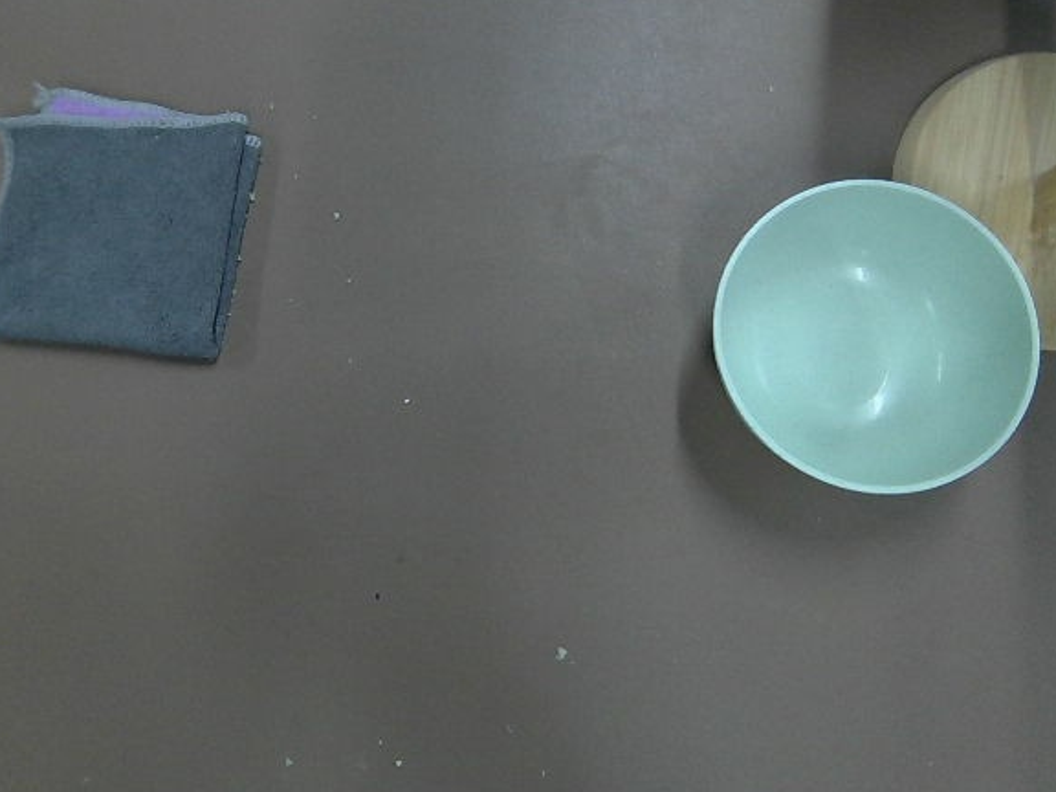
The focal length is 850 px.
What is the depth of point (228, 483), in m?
0.408
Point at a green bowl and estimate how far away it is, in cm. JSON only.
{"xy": [879, 329], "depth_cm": 39.8}
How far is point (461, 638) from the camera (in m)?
0.392
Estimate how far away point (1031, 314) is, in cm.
35.2
